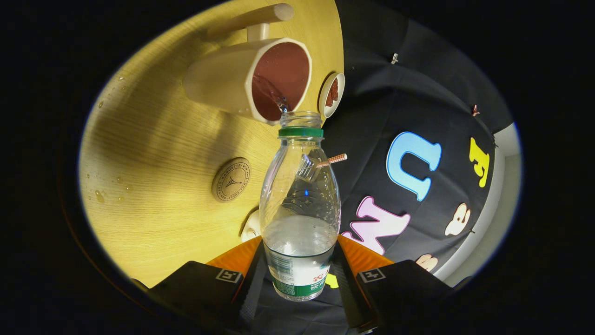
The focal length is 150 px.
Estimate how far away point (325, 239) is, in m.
0.096
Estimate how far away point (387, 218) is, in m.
0.581
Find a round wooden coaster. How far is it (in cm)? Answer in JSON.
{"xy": [232, 177], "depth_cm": 22.7}
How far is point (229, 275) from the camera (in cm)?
6.1
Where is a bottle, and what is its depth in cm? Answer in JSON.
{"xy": [300, 203], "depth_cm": 9.2}
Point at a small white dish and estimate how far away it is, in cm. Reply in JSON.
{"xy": [325, 110], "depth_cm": 51.1}
